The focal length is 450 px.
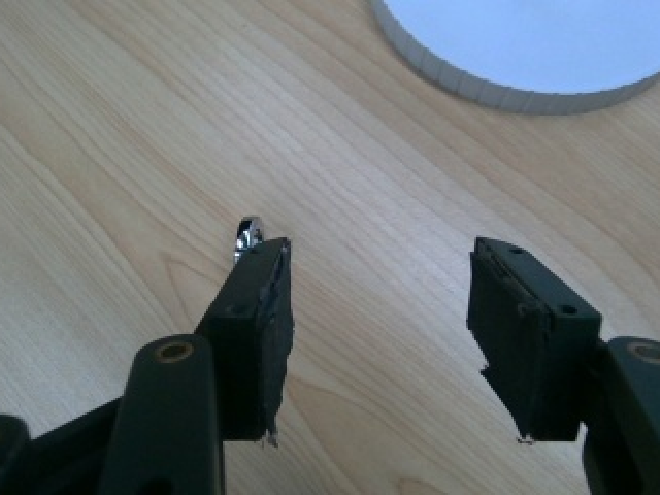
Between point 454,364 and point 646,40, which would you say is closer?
point 454,364

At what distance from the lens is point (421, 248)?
189mm

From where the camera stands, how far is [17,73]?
0.730ft

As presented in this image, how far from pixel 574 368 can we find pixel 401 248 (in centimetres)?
12.0

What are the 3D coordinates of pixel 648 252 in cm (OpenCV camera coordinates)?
(13.4, 0.2, 18.3)

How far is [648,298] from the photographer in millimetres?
178

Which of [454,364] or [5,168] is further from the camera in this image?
[5,168]

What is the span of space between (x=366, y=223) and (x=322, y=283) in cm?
3.2

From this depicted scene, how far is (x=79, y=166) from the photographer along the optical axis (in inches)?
8.15

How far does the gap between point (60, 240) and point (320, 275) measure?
11.5cm

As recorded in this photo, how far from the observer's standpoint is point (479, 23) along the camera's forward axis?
0.203 meters

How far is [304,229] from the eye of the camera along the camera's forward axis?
19.3cm

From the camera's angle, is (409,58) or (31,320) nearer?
(31,320)

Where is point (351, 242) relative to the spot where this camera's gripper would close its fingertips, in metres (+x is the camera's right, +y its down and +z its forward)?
(-0.003, -0.009, 0.079)

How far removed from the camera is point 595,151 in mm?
196

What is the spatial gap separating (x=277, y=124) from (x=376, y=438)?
141mm

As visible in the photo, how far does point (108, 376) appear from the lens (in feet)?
0.595

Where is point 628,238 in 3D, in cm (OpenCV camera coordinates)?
(12.6, -0.4, 18.5)

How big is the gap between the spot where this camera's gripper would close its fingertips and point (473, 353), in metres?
0.086

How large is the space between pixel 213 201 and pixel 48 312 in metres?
0.082

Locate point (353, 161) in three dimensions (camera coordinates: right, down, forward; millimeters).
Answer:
(11, -38, 201)

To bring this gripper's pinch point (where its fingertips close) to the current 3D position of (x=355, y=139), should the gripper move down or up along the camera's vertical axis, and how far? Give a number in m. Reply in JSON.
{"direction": "up", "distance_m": 0.056}

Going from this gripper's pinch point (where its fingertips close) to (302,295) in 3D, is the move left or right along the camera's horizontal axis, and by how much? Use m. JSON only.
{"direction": "left", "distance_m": 0.024}

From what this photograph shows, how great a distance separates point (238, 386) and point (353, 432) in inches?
4.38

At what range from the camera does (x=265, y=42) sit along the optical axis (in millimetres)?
220
